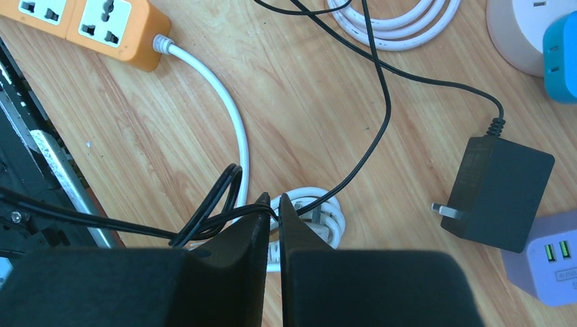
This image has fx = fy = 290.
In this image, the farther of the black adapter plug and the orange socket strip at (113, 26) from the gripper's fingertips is the orange socket strip.
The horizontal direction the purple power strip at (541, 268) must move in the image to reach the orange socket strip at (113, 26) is left.
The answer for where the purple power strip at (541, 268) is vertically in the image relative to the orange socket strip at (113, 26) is down.
